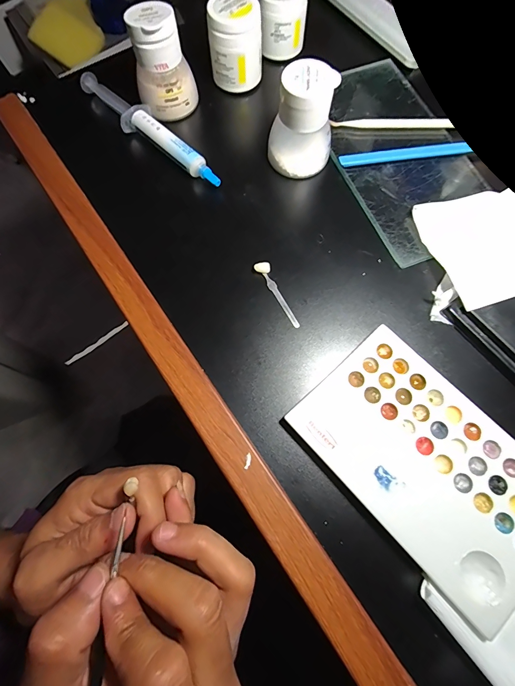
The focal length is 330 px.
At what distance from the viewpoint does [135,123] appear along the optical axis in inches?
10.88

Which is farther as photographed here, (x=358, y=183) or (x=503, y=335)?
(x=358, y=183)

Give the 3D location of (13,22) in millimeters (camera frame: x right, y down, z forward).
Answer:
(-517, -681, 703)

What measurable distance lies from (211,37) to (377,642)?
0.428m

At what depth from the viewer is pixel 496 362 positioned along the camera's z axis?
223 millimetres

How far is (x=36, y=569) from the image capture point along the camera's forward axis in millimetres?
176

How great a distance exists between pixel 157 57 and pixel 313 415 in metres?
0.288

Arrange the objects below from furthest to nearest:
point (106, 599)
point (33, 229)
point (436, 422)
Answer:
point (33, 229), point (436, 422), point (106, 599)

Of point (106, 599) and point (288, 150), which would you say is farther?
point (288, 150)

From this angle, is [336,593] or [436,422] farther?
[436,422]

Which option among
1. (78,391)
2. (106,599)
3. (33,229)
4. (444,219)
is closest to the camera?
(106,599)

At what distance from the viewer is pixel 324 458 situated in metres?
0.197

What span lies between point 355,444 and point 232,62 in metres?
0.317

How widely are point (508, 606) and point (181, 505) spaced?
180 mm

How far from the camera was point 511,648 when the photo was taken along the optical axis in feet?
0.566

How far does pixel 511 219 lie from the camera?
0.250m

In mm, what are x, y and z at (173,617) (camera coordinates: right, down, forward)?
(-36, 119, 143)

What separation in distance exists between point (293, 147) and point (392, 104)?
109 mm

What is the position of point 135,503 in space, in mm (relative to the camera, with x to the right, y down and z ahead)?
(-69, 91, 187)

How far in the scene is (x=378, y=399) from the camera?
0.208 m

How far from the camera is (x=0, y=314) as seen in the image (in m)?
1.122

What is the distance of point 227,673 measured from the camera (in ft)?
0.479

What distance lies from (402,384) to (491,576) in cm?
10.9
